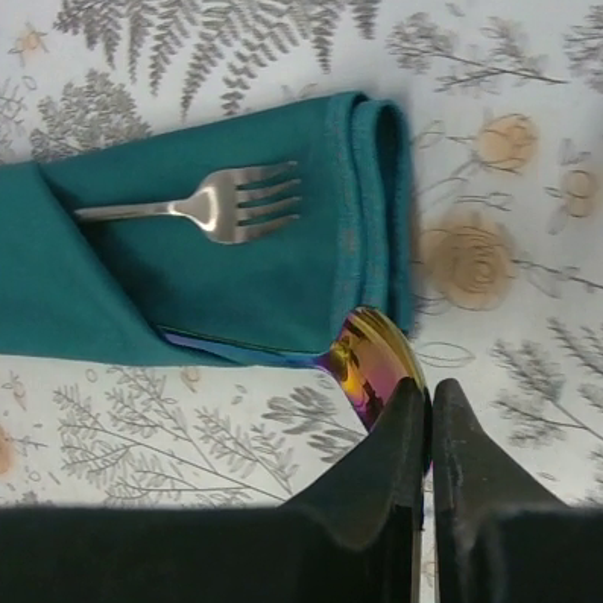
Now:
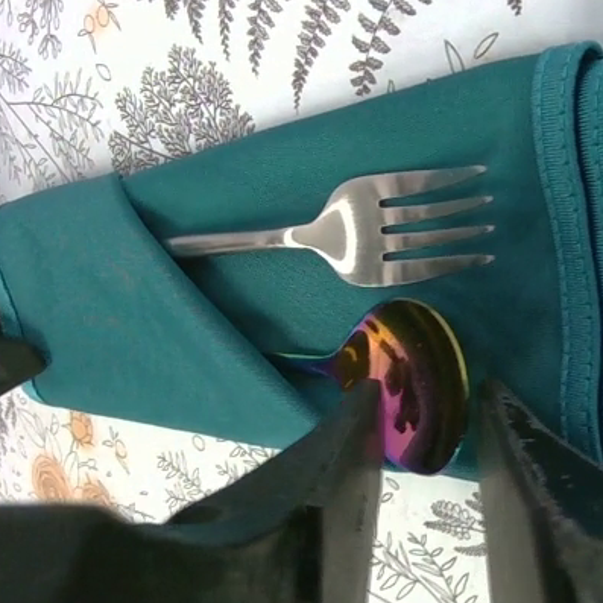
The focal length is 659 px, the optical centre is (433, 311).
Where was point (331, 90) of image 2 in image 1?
[208, 111]
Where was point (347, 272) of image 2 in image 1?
[210, 233]
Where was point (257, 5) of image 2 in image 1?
[158, 48]
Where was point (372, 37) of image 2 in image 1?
[237, 78]
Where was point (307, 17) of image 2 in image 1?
[193, 60]
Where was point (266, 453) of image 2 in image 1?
[147, 376]
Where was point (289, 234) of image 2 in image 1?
[171, 205]
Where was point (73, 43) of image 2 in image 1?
[3, 58]
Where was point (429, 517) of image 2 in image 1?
[265, 410]
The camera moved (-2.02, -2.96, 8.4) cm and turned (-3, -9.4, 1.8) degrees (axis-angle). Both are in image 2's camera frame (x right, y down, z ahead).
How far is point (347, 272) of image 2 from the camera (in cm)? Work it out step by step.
Match in image 1: (210, 233)
Lens distortion: small
Without the rotation = (210, 233) rotated by (3, 9.4, -1.8) degrees = (321, 207)
Parallax in y = 207 - 272 = -65 px
Pixels from centre = 207 - 311 = -104 px
Depth = (focal length * move down - pixels from centre * move ahead) / parallax = (659 * (-2.96) - (-104) * 8.4) / (-65) = (-1950.64 - (-873.6)) / (-65) = -1077.04 / (-65) = 16.6 cm
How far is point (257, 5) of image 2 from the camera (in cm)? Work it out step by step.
Match in image 1: (158, 48)
Lens distortion: small
Without the rotation = (158, 48) rotated by (3, 9.4, -1.8) degrees = (265, 29)
Parallax in y = 29 - 5 = 24 px
Pixels from centre = 29 - 311 = -282 px
Depth = (focal length * move down - pixels from centre * move ahead) / parallax = (659 * (-2.96) - (-282) * 8.4) / 24 = (-1950.64 - (-2368.8)) / 24 = 418.16 / 24 = 17.4 cm
